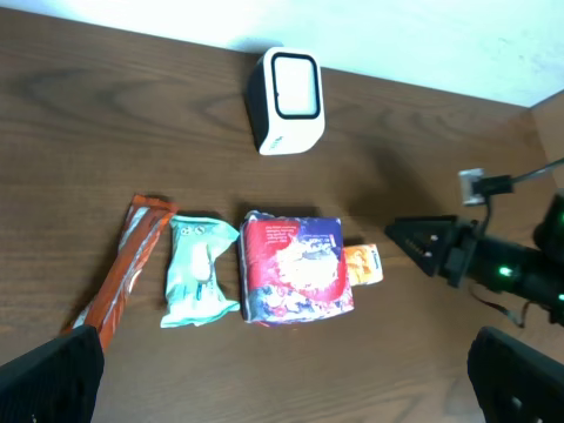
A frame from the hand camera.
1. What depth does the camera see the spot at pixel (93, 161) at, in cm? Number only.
42.3
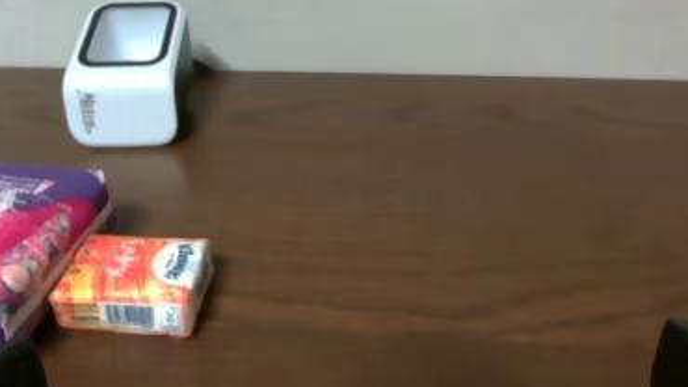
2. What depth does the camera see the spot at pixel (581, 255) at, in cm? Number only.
36.9
